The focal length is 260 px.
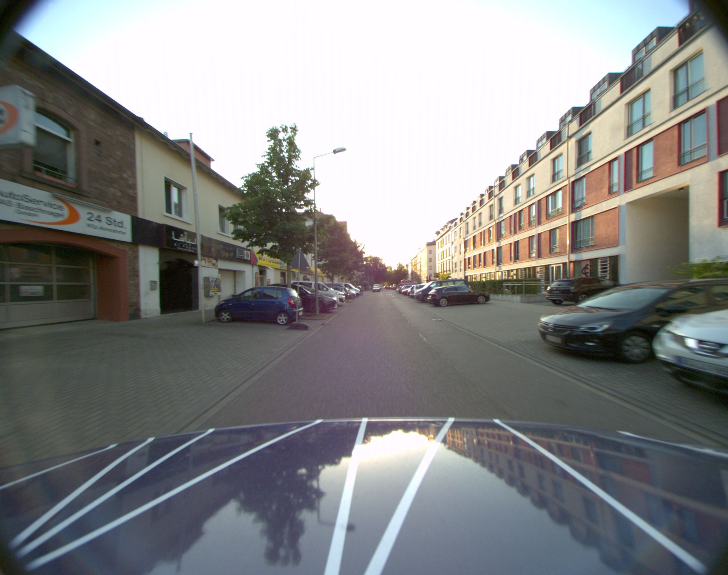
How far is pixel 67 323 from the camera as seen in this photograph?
8583 mm

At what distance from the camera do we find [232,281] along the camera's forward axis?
1761 cm

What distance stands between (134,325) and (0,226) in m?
4.20

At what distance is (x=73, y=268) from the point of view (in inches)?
391

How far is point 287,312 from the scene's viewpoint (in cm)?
1011

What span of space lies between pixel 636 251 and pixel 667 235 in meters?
2.80

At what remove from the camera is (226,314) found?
1023 centimetres

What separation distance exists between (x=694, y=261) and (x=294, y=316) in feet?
68.6

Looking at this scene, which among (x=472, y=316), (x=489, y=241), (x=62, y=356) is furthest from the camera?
(x=489, y=241)

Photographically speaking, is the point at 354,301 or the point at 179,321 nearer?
the point at 179,321

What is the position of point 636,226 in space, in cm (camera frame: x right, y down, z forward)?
(1867, -439, 1761)

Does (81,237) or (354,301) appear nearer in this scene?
(81,237)

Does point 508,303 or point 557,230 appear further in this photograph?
point 557,230

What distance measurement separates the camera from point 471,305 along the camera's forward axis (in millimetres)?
18442

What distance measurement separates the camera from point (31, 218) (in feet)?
22.4

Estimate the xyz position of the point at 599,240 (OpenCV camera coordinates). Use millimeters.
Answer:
(17994, -3834, 19671)

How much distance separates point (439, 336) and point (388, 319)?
423 centimetres

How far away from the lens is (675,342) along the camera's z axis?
3434mm

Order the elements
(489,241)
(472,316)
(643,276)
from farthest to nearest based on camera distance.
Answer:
(489,241) > (643,276) > (472,316)

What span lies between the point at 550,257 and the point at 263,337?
91.7ft

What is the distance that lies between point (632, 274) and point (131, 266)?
28475 millimetres

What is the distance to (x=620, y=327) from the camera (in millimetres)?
4641

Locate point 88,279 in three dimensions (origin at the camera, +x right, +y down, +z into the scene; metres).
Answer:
(-10.17, -0.41, 9.40)
